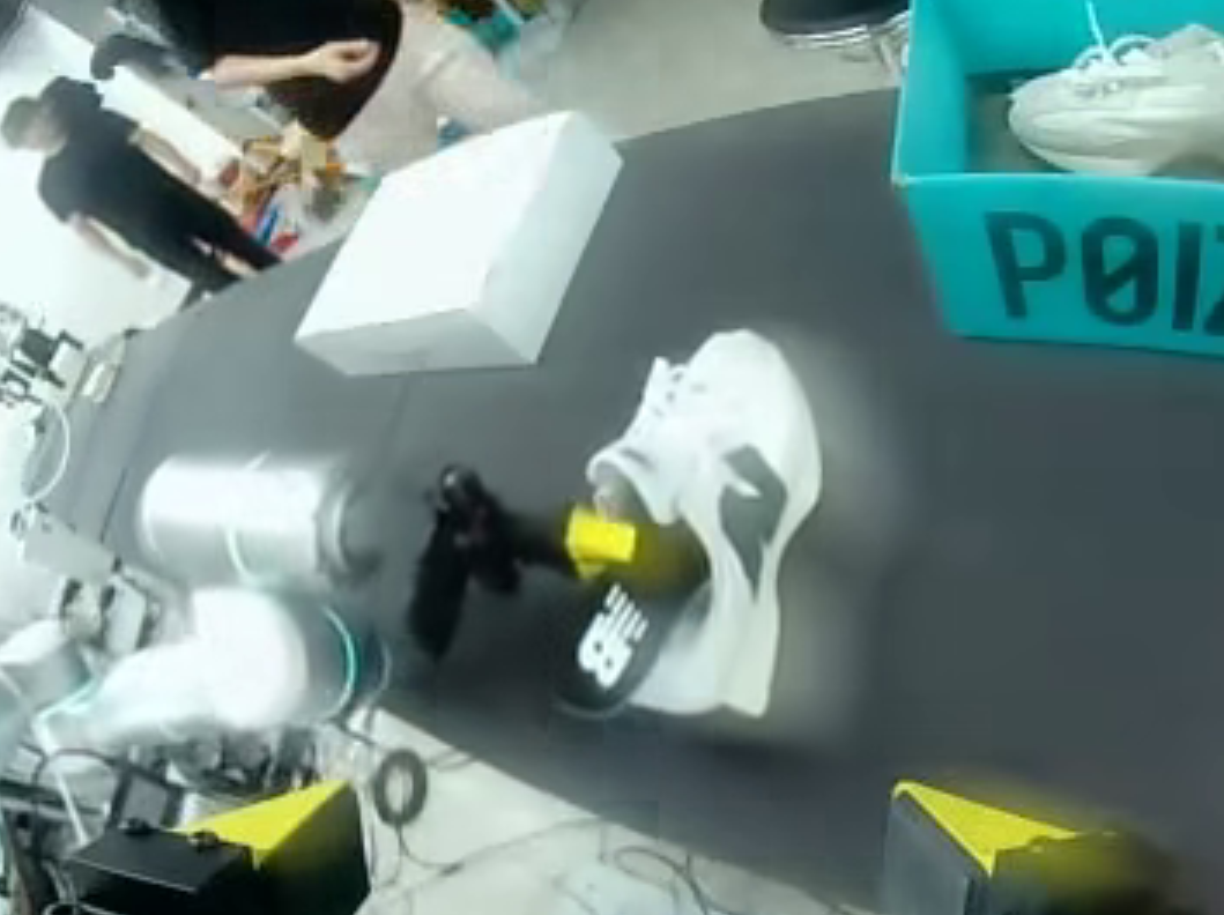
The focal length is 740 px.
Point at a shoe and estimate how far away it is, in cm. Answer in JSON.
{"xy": [716, 455], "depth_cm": 46.4}
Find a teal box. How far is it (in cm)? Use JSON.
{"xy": [1201, 265], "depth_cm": 30.8}
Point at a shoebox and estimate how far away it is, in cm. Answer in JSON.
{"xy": [455, 265], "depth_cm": 69.8}
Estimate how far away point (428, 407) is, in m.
0.806
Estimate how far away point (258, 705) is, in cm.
47.3
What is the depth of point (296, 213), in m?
3.629
